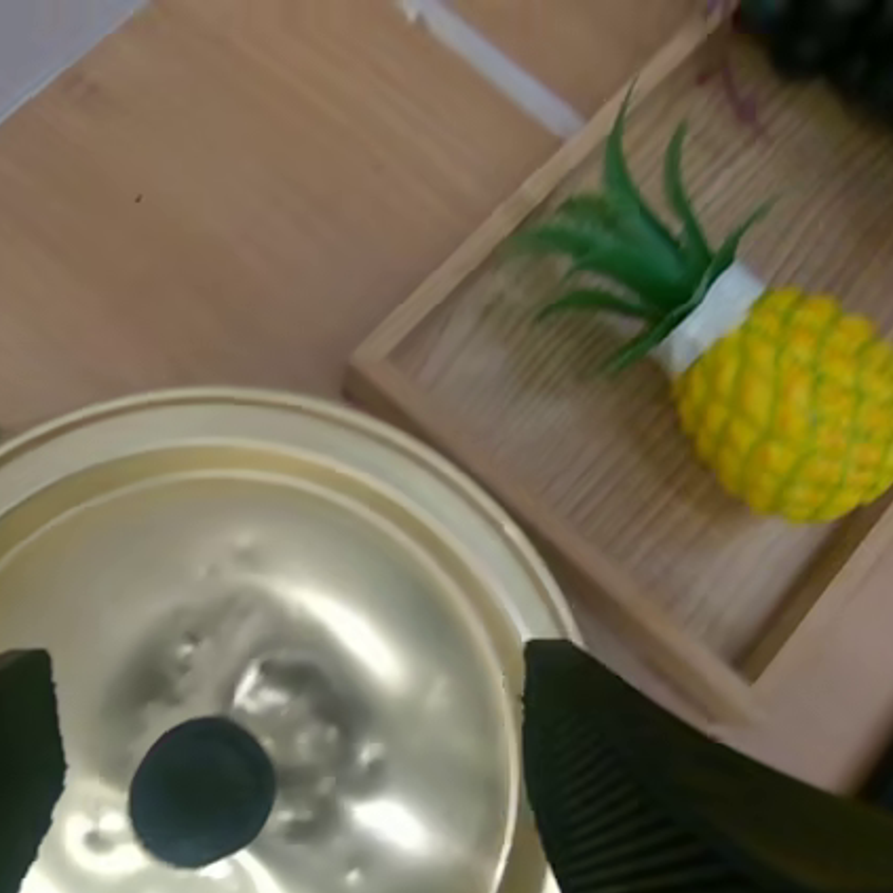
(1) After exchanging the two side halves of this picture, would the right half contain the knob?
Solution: yes
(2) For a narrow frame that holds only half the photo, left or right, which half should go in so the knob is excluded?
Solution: right
